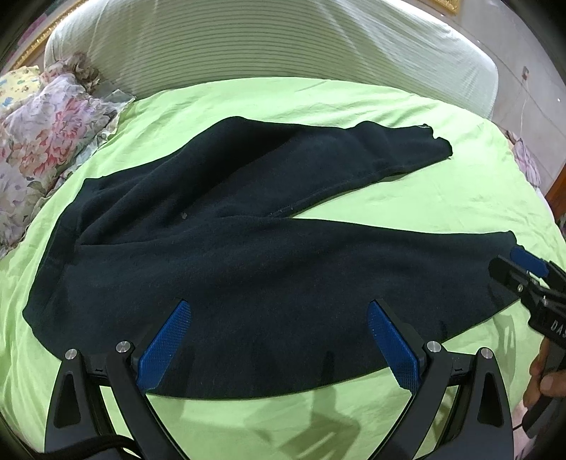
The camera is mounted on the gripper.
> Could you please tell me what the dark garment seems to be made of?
It seems to be made of a soft, dark woven or knitted fabric.
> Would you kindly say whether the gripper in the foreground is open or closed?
The gripper is open, with its two jaws spread well apart.
> 10 cm — is the green bed sheet near [407, 197] closer than that to the camera?
No
> Depth-wise, point [190, 104] or point [429, 276]: which comes first?
point [429, 276]
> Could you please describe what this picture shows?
A dark long-sleeved garment lies spread on a bed with a light green sheet, with floral fabric at the left, a pale striped cover behind it, black and blue gripper jaws in the foreground, and part of a hand and another black and blue device at the right edge.
